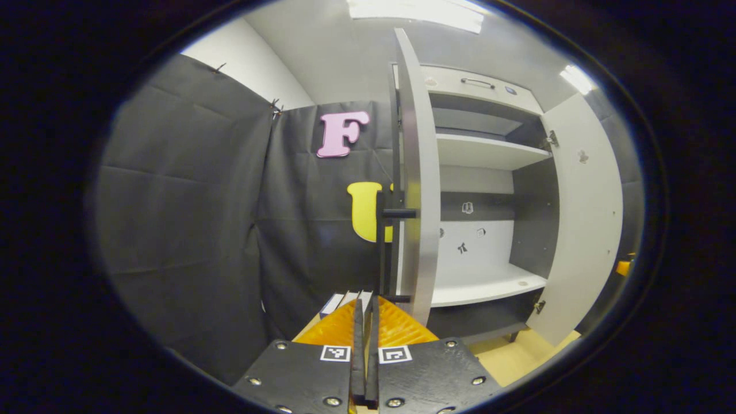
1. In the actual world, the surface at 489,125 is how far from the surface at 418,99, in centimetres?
Approximately 67.9 centimetres.
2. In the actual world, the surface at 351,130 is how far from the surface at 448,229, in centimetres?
Approximately 79.8 centimetres.
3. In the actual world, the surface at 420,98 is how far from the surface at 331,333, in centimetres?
Approximately 20.8 centimetres.
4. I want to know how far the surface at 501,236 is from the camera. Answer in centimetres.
Approximately 60.5 centimetres.
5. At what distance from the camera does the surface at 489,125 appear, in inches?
Approximately 21.4 inches.
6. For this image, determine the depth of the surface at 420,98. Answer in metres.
Approximately 0.128 metres.
